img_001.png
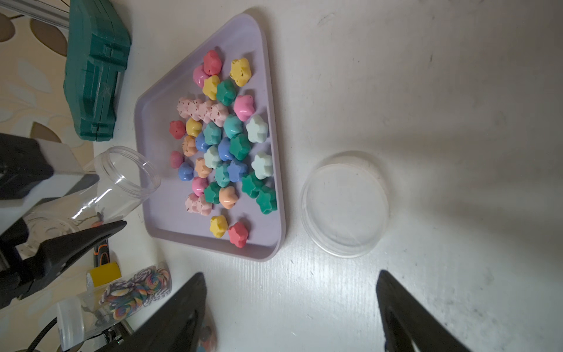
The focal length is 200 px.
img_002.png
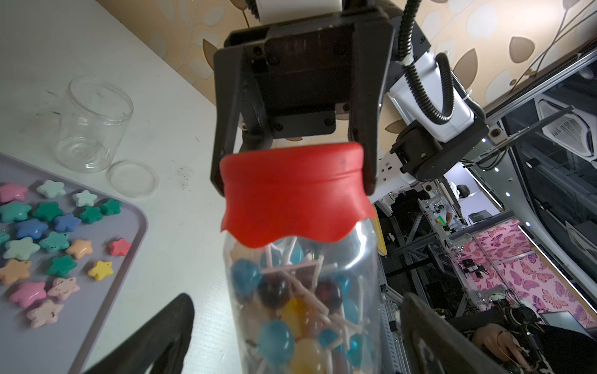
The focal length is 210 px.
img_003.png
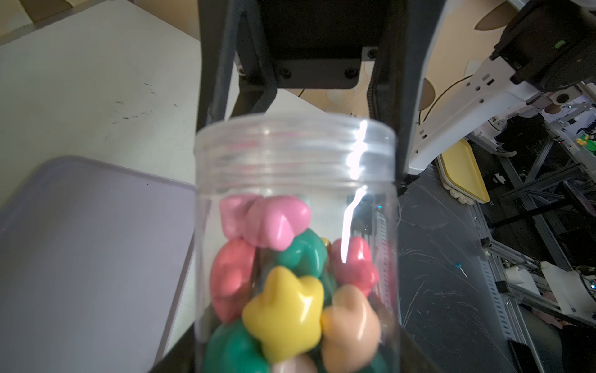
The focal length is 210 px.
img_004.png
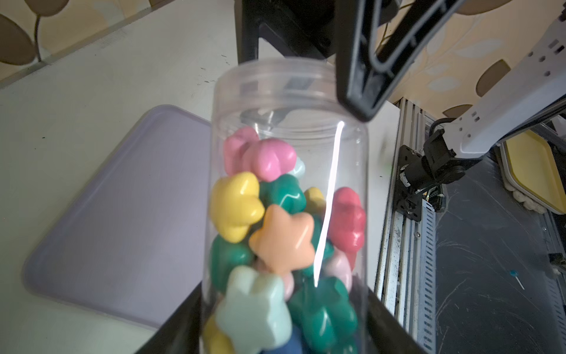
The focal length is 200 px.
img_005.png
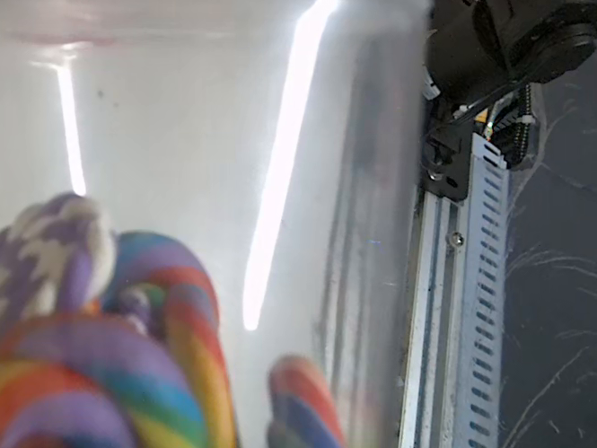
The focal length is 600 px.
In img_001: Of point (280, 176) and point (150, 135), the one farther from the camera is point (150, 135).
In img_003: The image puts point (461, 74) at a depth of 23 inches.
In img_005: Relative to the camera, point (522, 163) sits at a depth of 22 inches.
